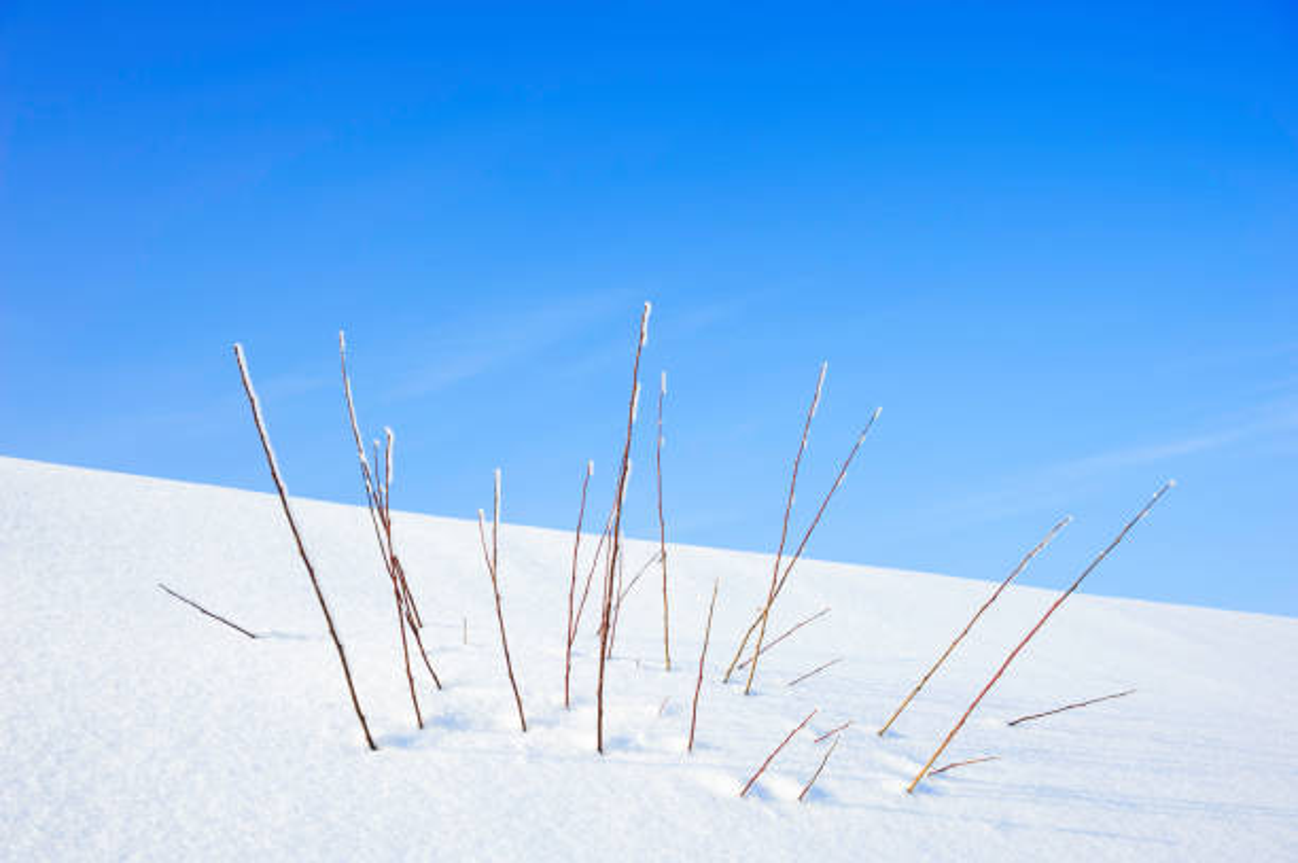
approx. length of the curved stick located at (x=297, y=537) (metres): 0.52
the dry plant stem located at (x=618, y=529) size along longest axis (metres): 0.64
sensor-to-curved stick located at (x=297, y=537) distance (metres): 1.33
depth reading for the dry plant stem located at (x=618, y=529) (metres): 1.49
